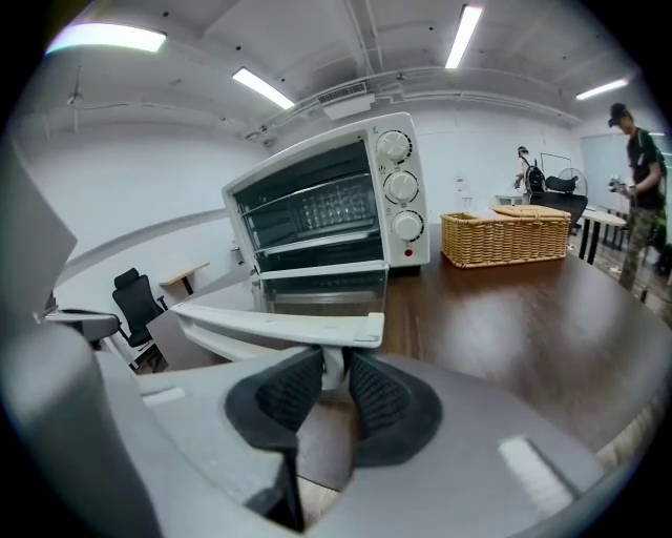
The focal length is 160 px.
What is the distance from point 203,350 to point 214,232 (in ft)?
9.376

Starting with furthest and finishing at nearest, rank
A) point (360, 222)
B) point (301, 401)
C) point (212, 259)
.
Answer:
point (212, 259) → point (360, 222) → point (301, 401)

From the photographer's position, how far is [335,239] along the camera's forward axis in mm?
308

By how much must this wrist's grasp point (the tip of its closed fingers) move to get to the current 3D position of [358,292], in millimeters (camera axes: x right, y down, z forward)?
(43, -13, 161)

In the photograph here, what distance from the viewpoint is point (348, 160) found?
0.264 metres

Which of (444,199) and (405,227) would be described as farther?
(444,199)

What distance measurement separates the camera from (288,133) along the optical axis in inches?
124.27

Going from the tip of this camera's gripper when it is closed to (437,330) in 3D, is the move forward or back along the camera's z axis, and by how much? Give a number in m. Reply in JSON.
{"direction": "forward", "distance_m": 0.049}

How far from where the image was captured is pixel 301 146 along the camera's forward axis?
0.751 ft

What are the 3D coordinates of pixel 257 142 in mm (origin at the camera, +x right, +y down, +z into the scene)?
(-1946, -3104, 3035)

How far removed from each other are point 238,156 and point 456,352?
411.7 centimetres

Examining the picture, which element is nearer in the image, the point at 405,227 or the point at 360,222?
the point at 405,227

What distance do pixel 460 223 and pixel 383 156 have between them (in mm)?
174

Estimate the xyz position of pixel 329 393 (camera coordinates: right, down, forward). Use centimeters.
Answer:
(-0.7, 11.3, 12.2)

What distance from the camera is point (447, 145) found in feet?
7.623

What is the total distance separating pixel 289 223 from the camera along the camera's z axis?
1.686ft

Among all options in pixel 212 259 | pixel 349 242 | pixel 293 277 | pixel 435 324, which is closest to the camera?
pixel 435 324

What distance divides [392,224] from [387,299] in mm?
121

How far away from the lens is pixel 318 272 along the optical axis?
1.089ft

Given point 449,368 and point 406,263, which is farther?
point 406,263

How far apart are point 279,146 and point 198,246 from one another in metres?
3.190

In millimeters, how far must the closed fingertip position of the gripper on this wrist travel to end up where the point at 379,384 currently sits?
46

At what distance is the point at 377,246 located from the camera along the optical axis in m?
0.293

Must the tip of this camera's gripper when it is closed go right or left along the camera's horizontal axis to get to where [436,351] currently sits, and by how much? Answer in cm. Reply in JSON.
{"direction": "right", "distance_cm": 10.6}

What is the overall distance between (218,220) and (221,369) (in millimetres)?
3136

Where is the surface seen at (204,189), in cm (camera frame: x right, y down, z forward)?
(-221.8, -132.4, 202.1)

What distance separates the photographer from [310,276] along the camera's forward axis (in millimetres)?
354
